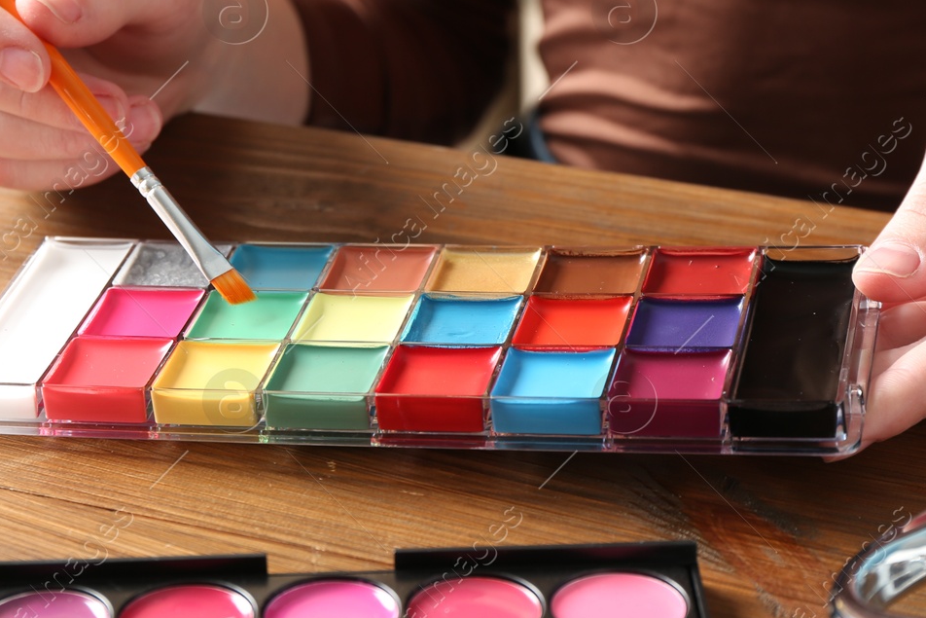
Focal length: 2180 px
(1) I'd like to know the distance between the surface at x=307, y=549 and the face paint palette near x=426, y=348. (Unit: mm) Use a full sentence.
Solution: The distance separating the surface at x=307, y=549 and the face paint palette near x=426, y=348 is roughly 65 millimeters.
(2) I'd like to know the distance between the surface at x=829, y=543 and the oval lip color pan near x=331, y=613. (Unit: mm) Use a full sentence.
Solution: The distance separating the surface at x=829, y=543 and the oval lip color pan near x=331, y=613 is roughly 106 millimeters.
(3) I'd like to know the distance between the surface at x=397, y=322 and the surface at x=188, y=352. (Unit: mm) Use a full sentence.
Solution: The distance separating the surface at x=397, y=322 and the surface at x=188, y=352 is roughly 50 millimeters.
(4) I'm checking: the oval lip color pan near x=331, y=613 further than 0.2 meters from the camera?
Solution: Yes
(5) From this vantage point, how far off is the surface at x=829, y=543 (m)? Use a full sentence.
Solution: The camera is separated from the surface at x=829, y=543 by 0.458 meters.
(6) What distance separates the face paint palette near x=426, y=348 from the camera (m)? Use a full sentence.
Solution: The range from the camera to the face paint palette near x=426, y=348 is 0.504 meters.
